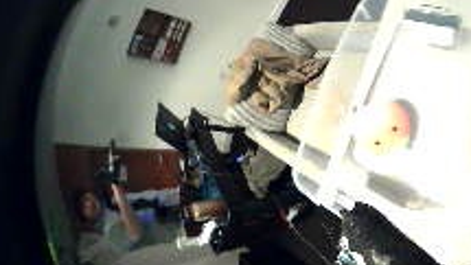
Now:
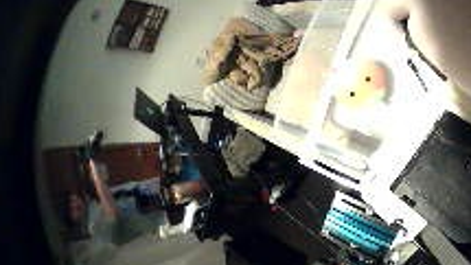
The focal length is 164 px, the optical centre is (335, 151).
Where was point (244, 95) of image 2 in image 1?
[265, 116]
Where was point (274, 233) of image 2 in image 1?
[289, 248]
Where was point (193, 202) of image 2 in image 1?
[211, 221]
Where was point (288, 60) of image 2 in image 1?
[309, 82]
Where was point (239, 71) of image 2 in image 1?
[261, 93]
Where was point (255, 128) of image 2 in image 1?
[275, 150]
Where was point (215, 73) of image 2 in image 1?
[237, 94]
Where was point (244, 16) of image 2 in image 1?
[265, 37]
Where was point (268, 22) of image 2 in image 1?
[289, 43]
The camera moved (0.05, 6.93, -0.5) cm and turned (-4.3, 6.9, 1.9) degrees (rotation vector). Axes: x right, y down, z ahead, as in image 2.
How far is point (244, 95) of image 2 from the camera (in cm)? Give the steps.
In image 1: (265, 116)
Lens distortion: too large to triangulate
Estimated depth: about 88.0 cm
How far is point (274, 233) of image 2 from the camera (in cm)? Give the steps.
In image 1: (289, 248)
Lens distortion: too large to triangulate
Estimated depth: about 156.2 cm
